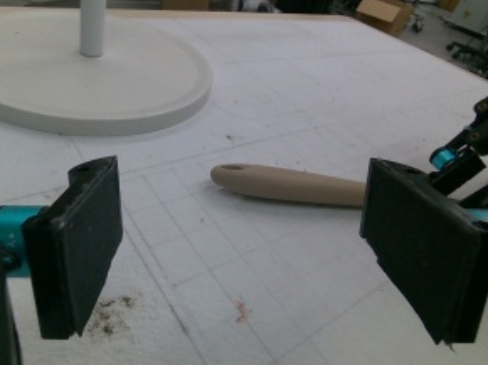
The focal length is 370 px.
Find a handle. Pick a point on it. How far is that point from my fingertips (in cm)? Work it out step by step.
Where the fingertips would meet: at (238, 187), depth ≈ 11.4 cm
Handle: at (253, 180), depth ≈ 21.2 cm
Ahead = object depth - fingertip depth = 21.2 - 11.4 = 9.8 cm
Right of the fingertips ≈ 1.7 cm
Down from the fingertips ≈ 0.3 cm
Distance = sqrt(ahead^2 + right^2 + down^2) = sqrt(9.8^2 + 1.7^2 + 0.3^2) = 10.0 cm
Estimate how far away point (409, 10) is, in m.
2.82
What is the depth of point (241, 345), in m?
0.15
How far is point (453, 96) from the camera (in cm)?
45.5
